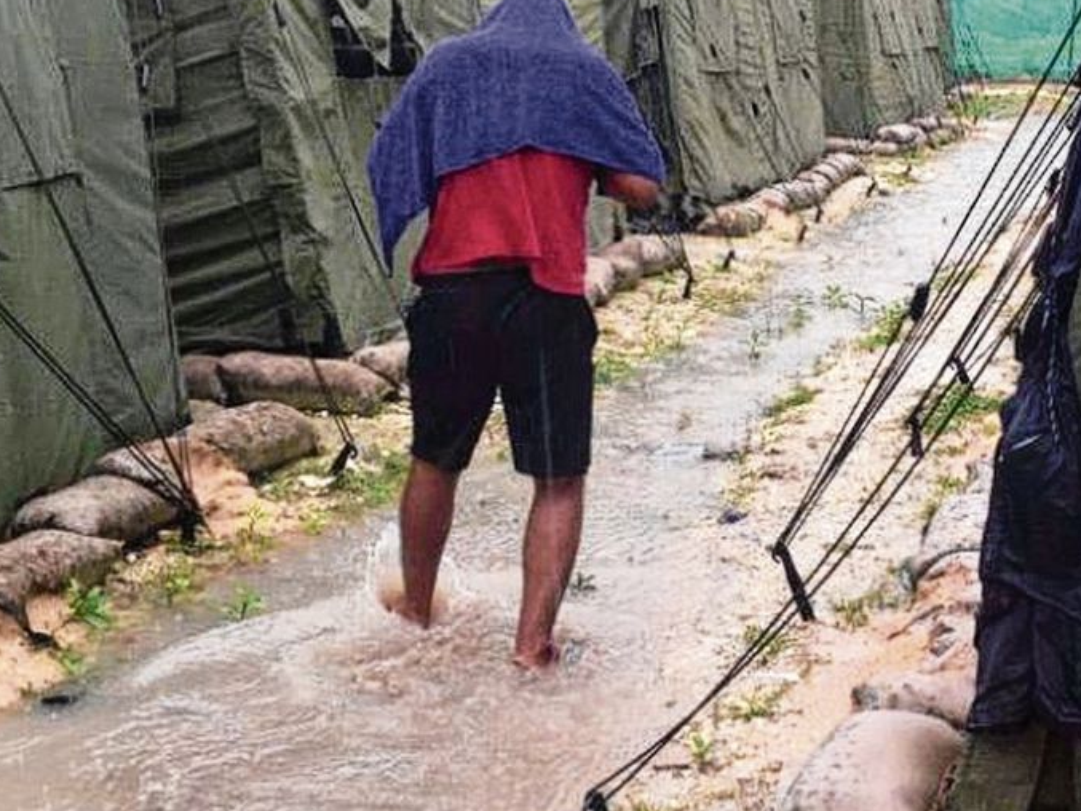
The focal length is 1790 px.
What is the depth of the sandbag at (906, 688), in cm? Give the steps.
Opposite edges: (853, 690), (975, 690)
Physical size: about 29.8 cm
Size in the image = 975 - 853 = 122 px
Depth = focal length * physical size / size in the image = 1790 * 29.8 / 122 = 437.2 cm
